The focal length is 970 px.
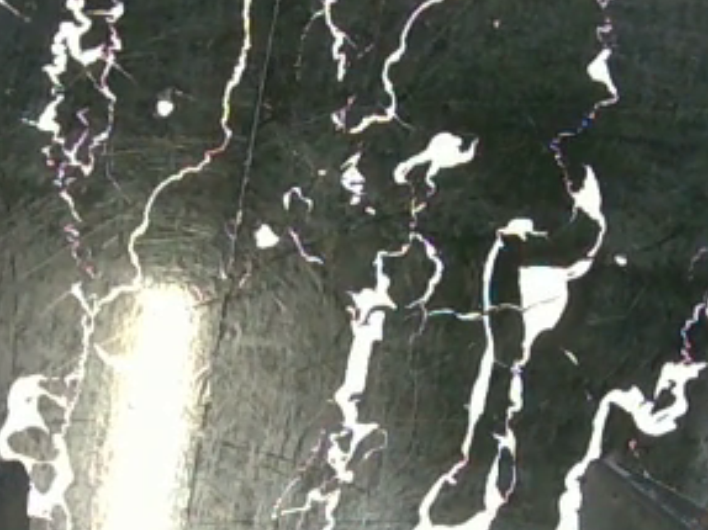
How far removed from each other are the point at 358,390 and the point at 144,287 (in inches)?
2.79

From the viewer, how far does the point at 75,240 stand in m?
0.290

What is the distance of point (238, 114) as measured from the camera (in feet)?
0.929

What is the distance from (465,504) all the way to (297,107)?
0.402 feet

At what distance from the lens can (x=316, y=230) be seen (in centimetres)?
27.9

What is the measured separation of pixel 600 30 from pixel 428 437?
120mm

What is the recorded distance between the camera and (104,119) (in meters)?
0.289

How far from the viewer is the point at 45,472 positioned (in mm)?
290

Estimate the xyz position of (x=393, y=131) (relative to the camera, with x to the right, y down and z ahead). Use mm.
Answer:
(11, -37, 276)

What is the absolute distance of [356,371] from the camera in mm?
276

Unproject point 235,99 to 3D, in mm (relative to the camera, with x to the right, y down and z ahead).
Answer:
(-34, -47, 283)

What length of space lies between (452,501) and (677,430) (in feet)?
0.210

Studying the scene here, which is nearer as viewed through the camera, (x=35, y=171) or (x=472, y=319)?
(x=472, y=319)

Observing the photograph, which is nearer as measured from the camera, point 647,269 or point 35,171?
point 647,269

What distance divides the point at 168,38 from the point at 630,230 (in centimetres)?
14.2

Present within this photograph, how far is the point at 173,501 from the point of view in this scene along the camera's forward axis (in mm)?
283

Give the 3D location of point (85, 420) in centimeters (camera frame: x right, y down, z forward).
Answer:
(-8.2, 4.7, 28.8)

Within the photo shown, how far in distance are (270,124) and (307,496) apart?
0.355 ft

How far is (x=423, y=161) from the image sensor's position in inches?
10.82

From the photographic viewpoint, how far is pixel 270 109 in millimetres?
282

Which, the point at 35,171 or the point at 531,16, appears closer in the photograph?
the point at 531,16
